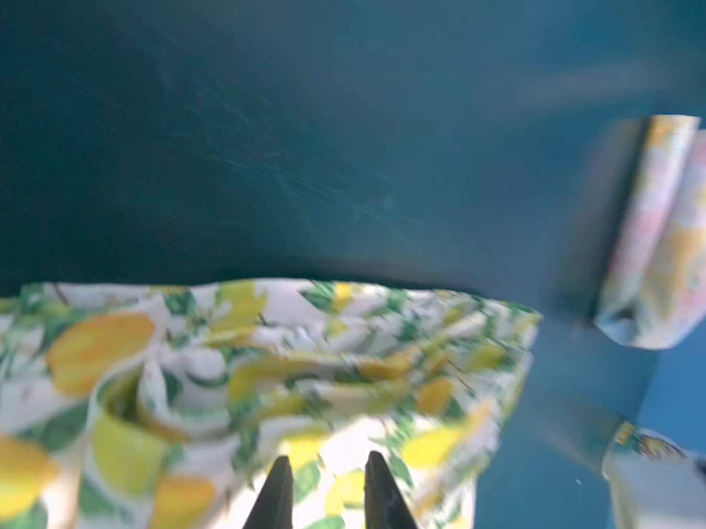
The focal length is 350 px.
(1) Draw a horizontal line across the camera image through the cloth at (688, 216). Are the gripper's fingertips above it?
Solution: No.
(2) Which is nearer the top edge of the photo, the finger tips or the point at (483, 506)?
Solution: The finger tips.
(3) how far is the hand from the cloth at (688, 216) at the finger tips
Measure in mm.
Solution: About 336 mm.
